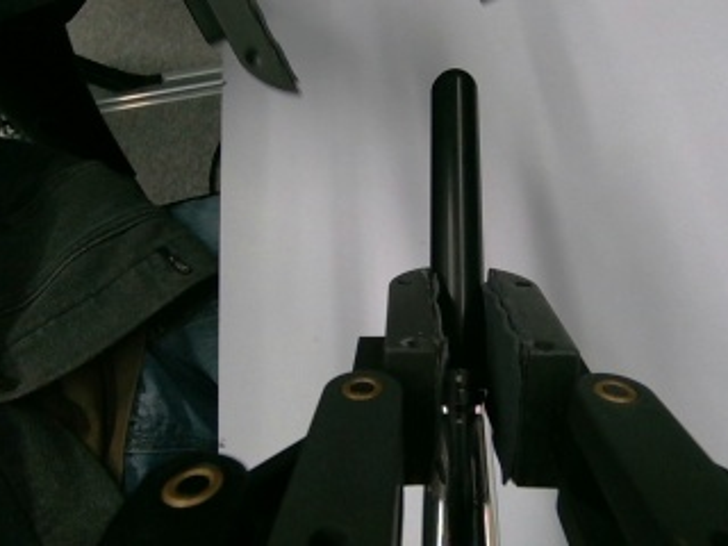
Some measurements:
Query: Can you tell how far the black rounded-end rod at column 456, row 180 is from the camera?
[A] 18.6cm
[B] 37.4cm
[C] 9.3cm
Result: C
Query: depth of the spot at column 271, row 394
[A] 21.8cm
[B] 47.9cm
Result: A
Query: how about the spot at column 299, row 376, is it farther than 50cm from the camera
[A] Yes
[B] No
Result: B
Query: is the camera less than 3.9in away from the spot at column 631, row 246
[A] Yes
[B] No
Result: B
